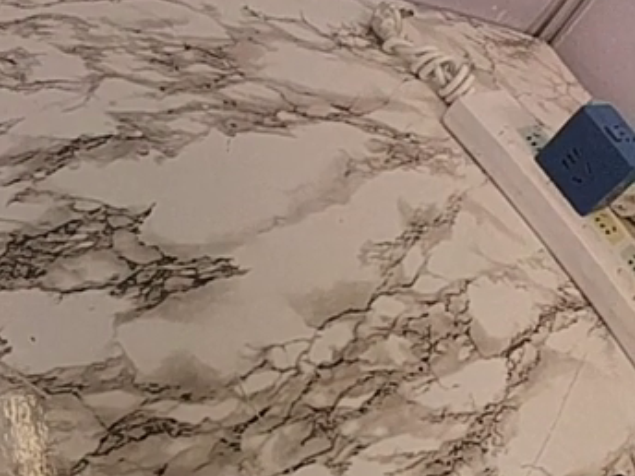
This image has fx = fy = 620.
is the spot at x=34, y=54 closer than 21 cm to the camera no
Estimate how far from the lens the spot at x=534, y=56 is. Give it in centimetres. 71.1 cm
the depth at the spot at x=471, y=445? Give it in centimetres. 30.2 cm
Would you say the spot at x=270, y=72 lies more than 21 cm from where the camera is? yes
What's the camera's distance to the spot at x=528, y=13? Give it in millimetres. 765 mm
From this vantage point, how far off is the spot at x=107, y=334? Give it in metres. 0.253 m
